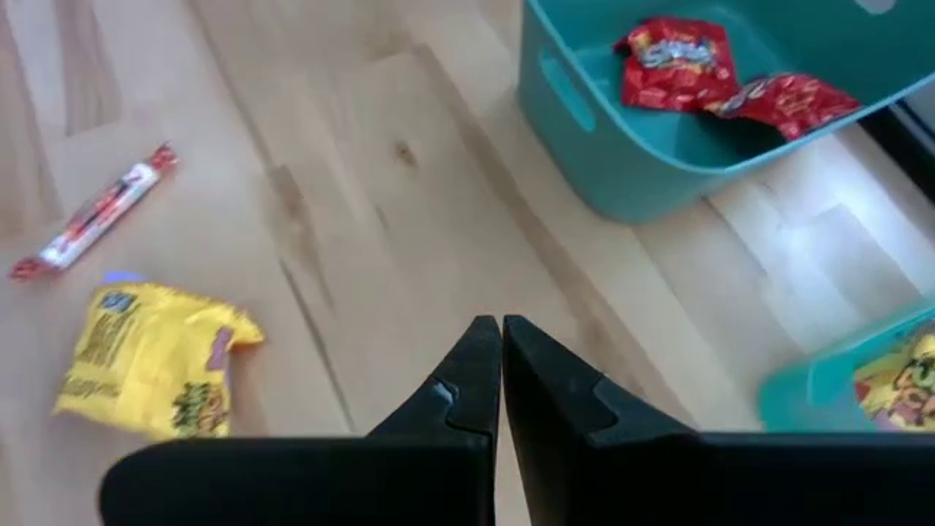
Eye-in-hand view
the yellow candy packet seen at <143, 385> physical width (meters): 0.063
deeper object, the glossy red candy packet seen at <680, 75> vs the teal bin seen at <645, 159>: glossy red candy packet
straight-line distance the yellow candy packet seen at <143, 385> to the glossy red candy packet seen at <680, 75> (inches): 12.6
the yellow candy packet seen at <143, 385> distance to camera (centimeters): 19.3
